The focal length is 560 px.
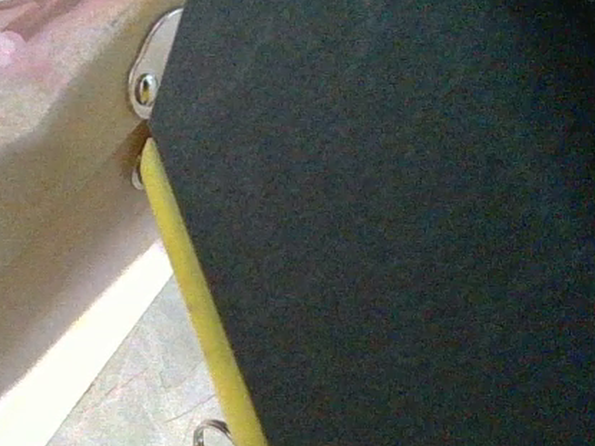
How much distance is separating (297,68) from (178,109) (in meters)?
0.016

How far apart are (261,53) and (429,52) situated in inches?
0.64

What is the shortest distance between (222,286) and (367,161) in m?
0.020

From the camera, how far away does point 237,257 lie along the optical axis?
0.175 feet

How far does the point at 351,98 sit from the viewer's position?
44 mm

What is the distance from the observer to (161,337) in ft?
0.464

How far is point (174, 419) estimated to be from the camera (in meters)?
0.131

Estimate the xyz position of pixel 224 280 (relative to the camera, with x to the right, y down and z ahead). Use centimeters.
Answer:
(-0.7, 0.6, 5.5)

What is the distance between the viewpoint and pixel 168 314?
14.5 centimetres

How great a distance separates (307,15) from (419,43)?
0.011 meters

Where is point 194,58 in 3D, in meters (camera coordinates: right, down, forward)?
(-0.010, -0.016, 0.056)

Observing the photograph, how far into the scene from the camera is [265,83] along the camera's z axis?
0.164ft

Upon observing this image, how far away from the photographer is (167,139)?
59mm

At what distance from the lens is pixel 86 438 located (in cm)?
12.6

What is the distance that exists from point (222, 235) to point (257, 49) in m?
0.017

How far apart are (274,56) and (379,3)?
1.1cm

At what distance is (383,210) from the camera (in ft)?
0.139

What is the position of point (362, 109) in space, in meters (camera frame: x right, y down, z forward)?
(0.005, -0.008, 0.043)
